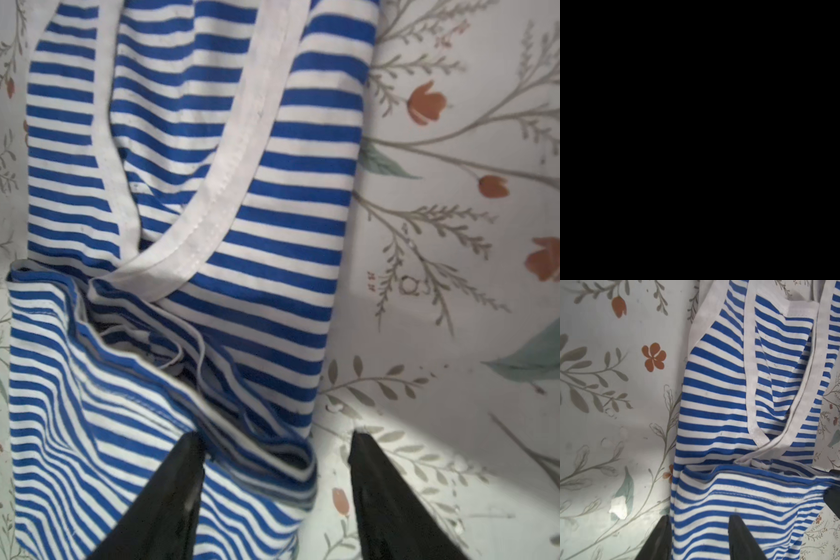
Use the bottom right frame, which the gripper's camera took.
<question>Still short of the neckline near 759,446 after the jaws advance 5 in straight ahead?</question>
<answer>No.</answer>
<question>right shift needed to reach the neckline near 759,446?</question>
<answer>Yes.</answer>
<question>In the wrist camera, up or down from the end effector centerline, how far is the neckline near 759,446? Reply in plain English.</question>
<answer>Moving 0.2 in up aligns it.</answer>
